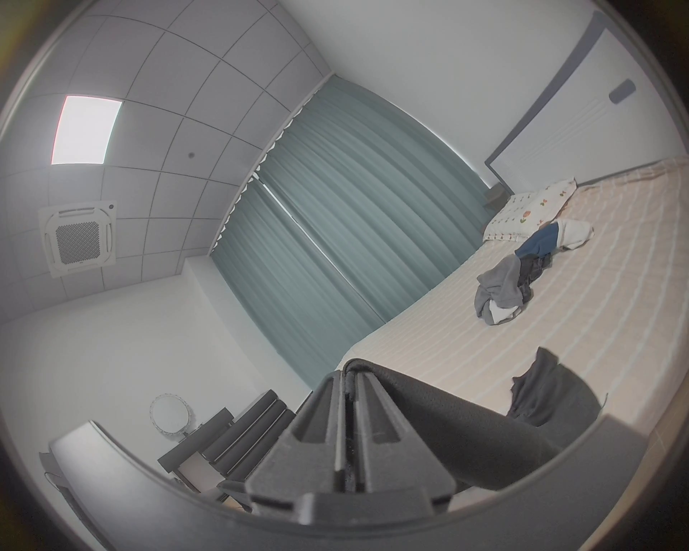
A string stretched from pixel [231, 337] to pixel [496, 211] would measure 11.2 ft.
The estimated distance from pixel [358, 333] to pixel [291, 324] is 3.0 ft.
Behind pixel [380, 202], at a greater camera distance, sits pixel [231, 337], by 1.7 ft.
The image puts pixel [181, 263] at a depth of 7.9 ft.
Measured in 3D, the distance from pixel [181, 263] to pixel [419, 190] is 11.5 ft.
